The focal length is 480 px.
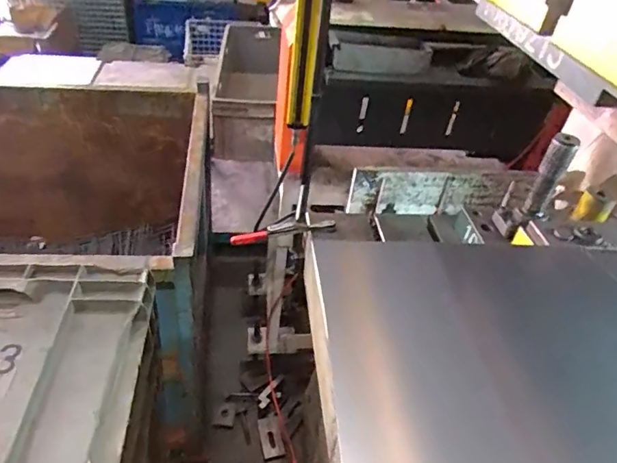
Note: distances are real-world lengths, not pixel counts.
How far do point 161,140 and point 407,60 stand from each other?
1.093m

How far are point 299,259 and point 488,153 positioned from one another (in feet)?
2.286

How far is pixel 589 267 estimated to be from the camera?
69.0cm

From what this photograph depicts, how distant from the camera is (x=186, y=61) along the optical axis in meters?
2.729

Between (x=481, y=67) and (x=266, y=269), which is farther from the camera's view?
(x=266, y=269)

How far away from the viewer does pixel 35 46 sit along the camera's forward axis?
2222 mm

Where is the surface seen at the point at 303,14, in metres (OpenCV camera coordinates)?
(-0.013, -0.475, 1.053)

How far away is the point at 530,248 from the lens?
728 mm

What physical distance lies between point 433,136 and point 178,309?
890 millimetres

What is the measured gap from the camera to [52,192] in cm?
186.1

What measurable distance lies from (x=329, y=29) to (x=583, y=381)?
0.900m

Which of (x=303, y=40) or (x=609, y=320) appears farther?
(x=303, y=40)

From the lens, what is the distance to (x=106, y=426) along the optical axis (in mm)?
447

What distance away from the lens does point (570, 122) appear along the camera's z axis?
1.608m

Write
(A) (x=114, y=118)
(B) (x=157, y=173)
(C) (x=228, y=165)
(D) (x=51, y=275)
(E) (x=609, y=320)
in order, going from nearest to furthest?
(D) (x=51, y=275), (E) (x=609, y=320), (A) (x=114, y=118), (B) (x=157, y=173), (C) (x=228, y=165)

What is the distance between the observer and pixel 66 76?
7.423ft

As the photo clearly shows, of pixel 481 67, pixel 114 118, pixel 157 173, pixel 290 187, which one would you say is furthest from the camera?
pixel 157 173

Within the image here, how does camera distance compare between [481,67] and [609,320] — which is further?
[481,67]

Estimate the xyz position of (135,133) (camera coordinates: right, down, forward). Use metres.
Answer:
(-0.677, -0.382, 1.838)

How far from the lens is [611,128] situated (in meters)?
0.567

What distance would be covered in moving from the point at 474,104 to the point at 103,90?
1249 millimetres

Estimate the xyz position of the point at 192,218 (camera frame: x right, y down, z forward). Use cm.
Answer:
(-30.6, -3.5, 123.7)

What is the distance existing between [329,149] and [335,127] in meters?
0.088
